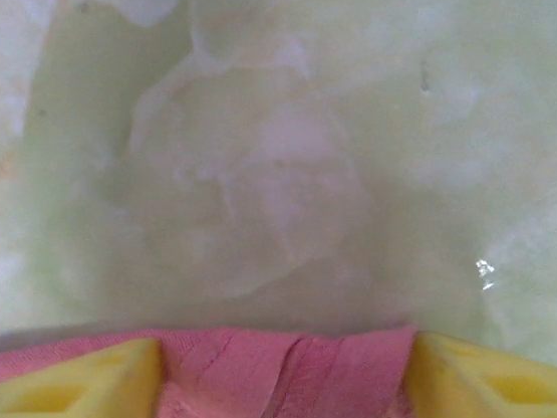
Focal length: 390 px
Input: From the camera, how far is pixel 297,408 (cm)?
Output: 8.9 centimeters
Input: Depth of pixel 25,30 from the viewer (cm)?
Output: 8.4 centimeters
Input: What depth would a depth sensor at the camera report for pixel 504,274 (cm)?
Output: 8.8 centimeters
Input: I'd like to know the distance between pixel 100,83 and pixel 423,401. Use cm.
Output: 9.8 centimeters
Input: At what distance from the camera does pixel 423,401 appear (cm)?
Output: 8.4 centimeters
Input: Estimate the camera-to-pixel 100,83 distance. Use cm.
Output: 8.6 centimeters
